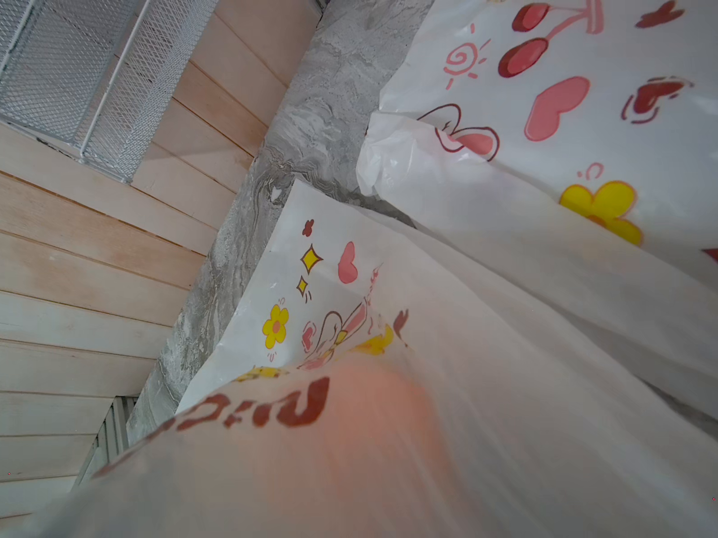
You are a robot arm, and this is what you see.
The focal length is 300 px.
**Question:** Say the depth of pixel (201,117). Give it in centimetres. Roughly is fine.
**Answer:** 42 cm

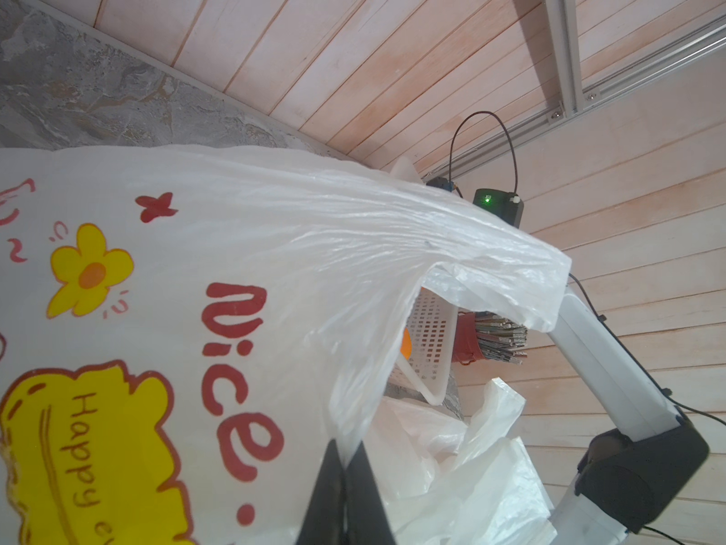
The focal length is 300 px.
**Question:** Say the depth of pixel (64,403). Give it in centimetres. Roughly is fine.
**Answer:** 12 cm

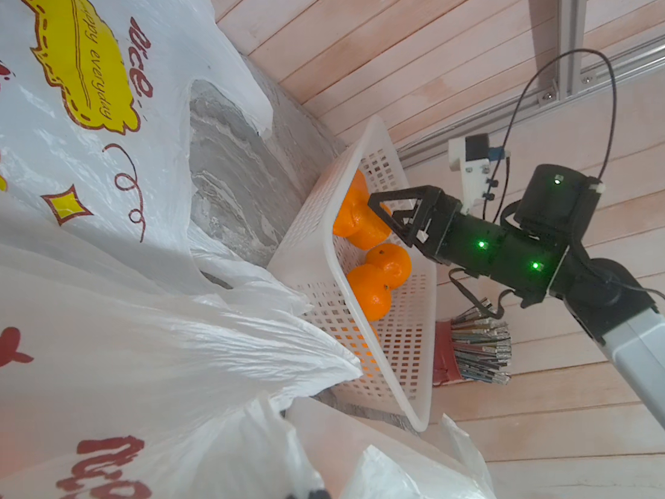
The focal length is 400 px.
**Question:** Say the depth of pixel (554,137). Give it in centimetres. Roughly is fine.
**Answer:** 77 cm

